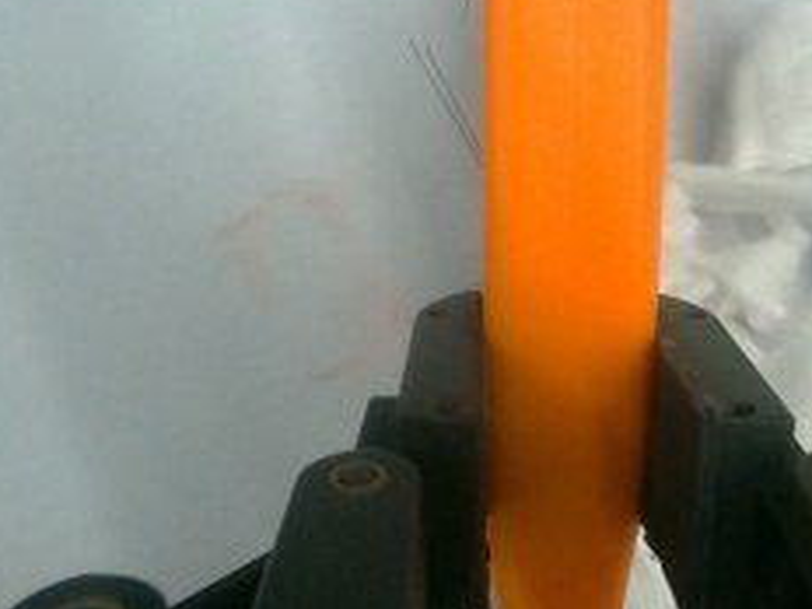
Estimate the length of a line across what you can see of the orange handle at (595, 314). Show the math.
Physical span ≈ 2.1 cm
Edge pixels: (484, 314), (656, 315)
Span in the image = √((656 − 484)² + (315 − 314)²) = 172 px
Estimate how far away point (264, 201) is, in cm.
18.0
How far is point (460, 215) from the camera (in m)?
0.176
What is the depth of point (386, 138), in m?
0.180
